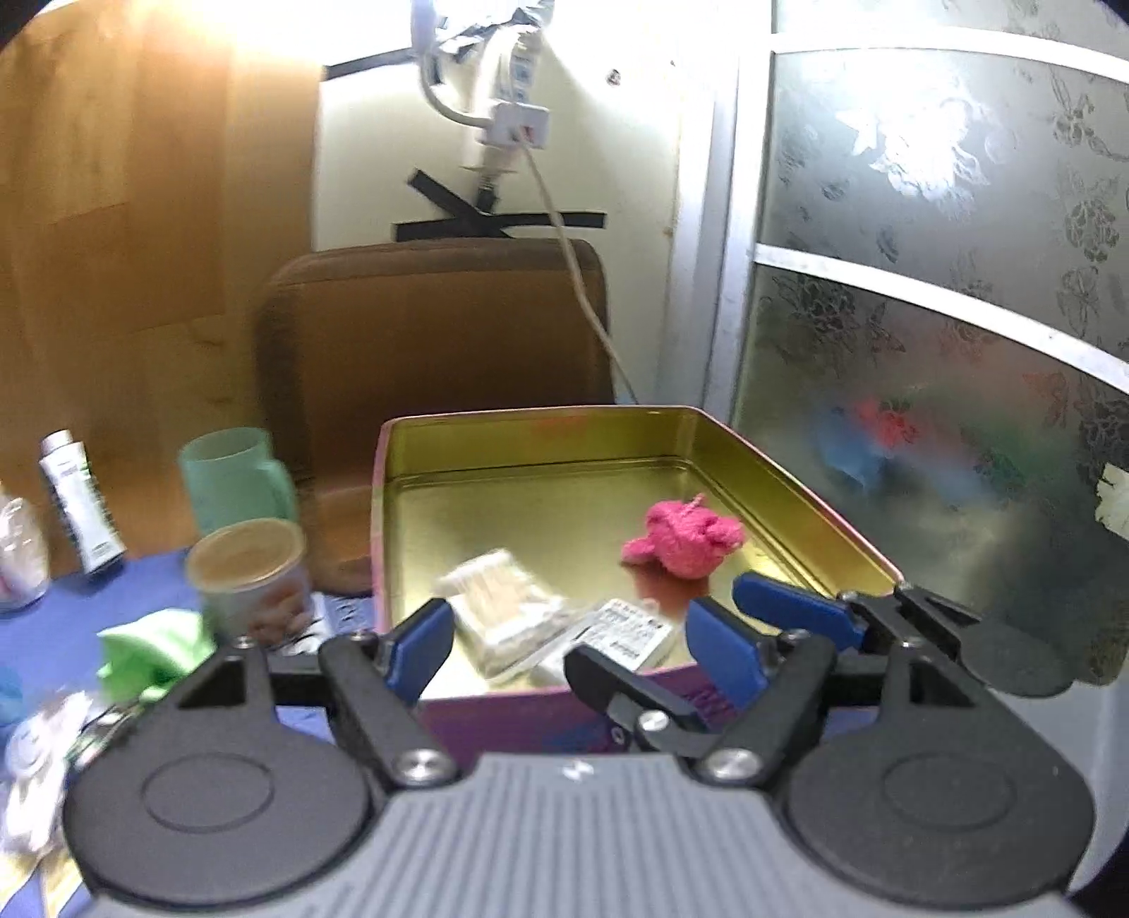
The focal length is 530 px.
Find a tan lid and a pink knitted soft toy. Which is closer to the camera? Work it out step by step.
Tan lid: at (240, 556), depth ≈ 28.8 cm
Pink knitted soft toy: at (688, 540), depth ≈ 35.0 cm
Comparison: 28.8 < 35.0
Answer: tan lid
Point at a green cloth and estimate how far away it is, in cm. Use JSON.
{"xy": [150, 652], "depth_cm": 20.5}
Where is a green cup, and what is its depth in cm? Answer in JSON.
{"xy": [233, 473], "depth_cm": 33.7}
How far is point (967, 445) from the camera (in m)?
0.385
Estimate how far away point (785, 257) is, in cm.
51.7
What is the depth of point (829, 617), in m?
0.172
